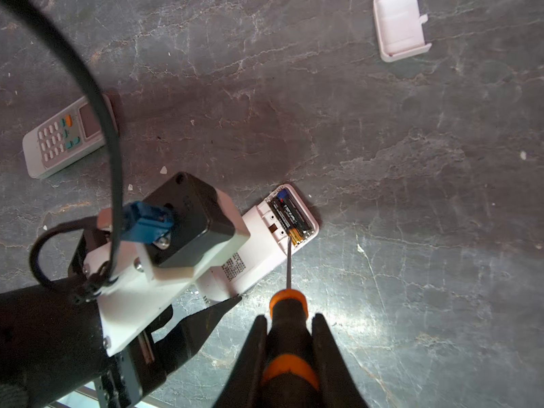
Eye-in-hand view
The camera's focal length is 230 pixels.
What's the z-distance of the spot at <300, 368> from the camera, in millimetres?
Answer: 66mm
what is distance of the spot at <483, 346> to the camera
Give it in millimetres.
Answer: 172mm
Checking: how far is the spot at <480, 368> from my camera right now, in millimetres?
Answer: 173mm
